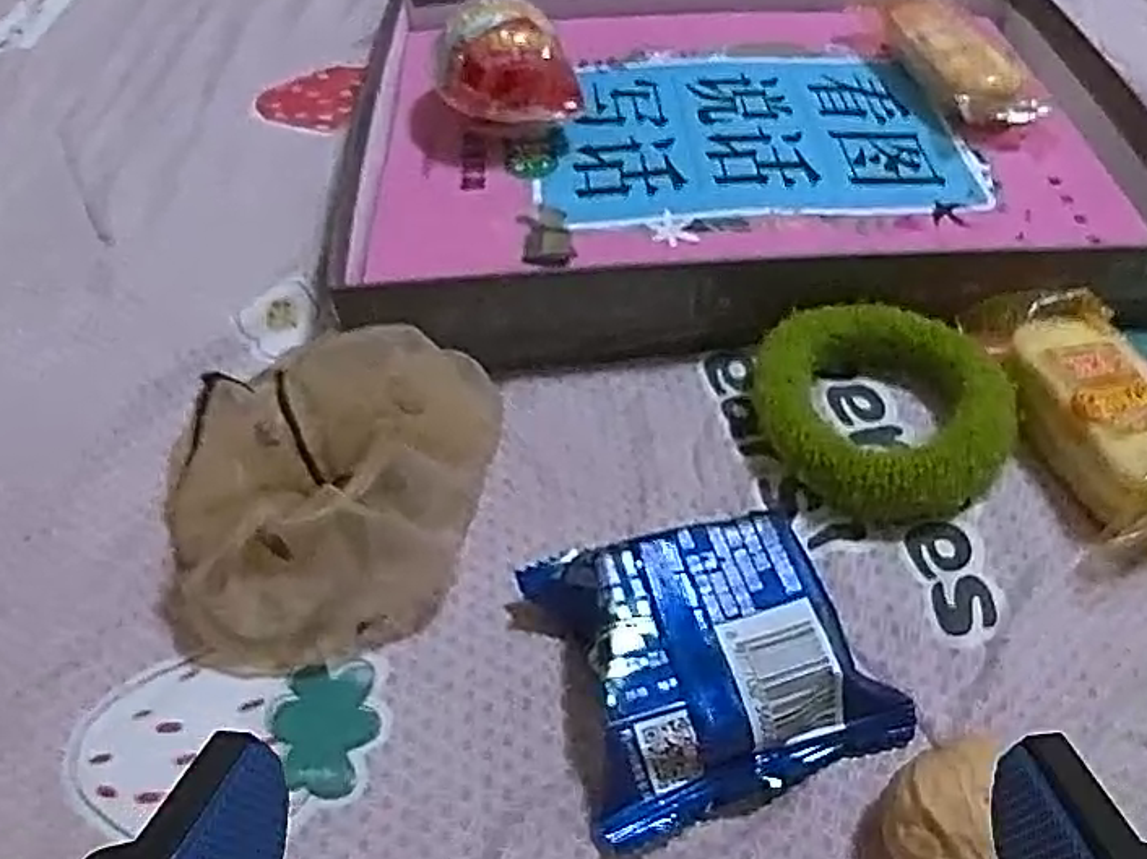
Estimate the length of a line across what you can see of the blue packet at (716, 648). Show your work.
True size ≈ 6.4 cm
Opposite edges: (680, 526), (763, 803)
Size in pixels = √((763 − 680)² + (803 − 526)²) = 289 px
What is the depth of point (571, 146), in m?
0.37
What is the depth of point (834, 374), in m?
0.30
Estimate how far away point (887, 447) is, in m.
0.28
